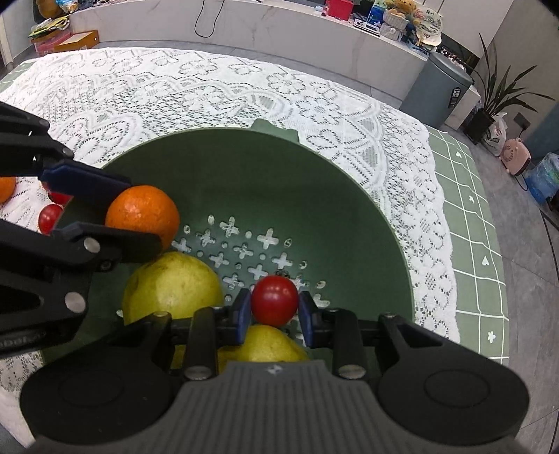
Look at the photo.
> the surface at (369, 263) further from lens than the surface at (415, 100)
No
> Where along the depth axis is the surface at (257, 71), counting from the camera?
34.2 cm
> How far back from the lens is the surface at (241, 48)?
119.2 cm
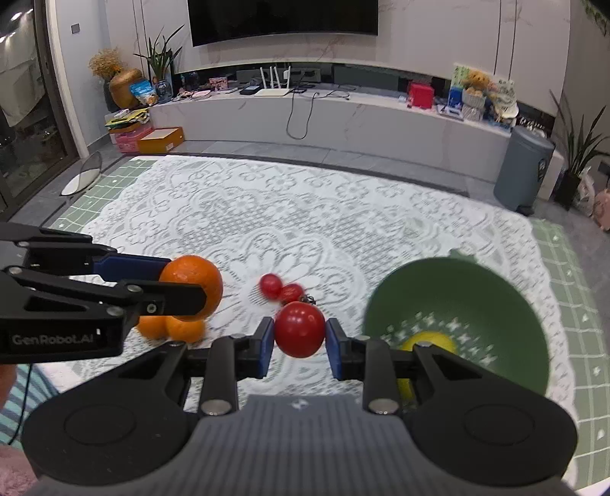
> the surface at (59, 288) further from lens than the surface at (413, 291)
No
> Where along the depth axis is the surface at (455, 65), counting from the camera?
117.5 cm
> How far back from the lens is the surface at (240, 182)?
55.8 cm
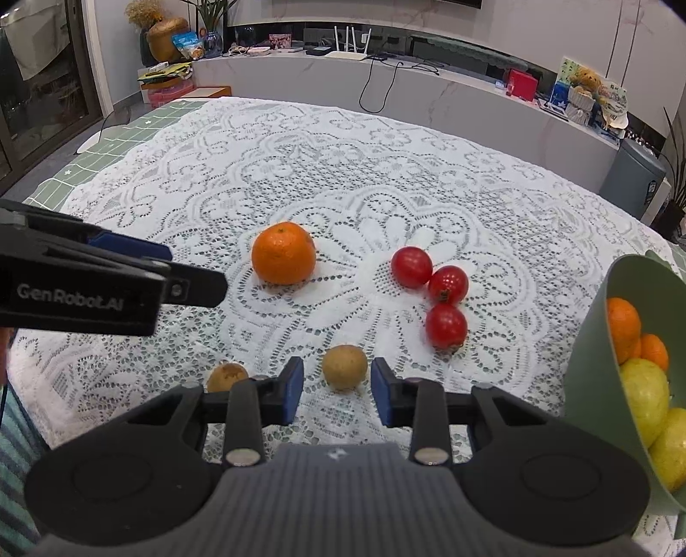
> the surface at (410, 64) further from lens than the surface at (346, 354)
Yes
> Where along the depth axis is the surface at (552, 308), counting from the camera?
23.2 cm
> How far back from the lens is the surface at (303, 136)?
40.3 cm
